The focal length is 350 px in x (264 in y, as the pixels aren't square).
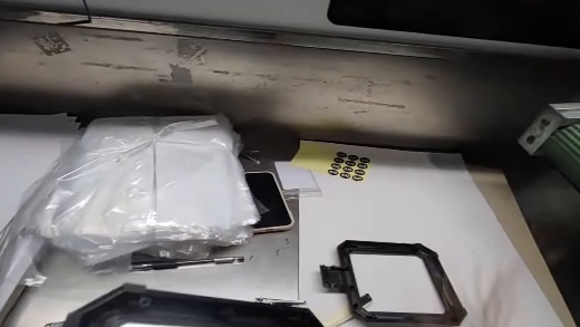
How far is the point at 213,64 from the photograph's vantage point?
1.823 feet

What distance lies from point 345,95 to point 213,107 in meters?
0.226

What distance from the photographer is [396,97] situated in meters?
0.617

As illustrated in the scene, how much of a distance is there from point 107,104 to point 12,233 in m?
0.334

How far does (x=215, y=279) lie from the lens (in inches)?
16.48

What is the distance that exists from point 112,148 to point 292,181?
281mm

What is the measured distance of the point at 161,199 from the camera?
1.409ft

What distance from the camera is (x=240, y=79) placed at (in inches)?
22.72

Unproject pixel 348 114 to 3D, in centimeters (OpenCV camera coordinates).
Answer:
(10.0, -11.3, 63.7)

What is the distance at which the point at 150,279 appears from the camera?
407mm

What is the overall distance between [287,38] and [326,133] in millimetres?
233

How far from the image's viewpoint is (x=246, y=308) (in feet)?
0.575

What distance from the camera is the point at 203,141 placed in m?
0.533

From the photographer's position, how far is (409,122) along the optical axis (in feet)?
2.144

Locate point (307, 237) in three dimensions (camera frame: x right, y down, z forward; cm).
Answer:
(2.4, 13.9, 48.8)

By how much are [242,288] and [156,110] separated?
43.2cm

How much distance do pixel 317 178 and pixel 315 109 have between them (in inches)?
6.28

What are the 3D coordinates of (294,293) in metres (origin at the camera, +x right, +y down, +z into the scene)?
(0.005, 0.210, 0.411)
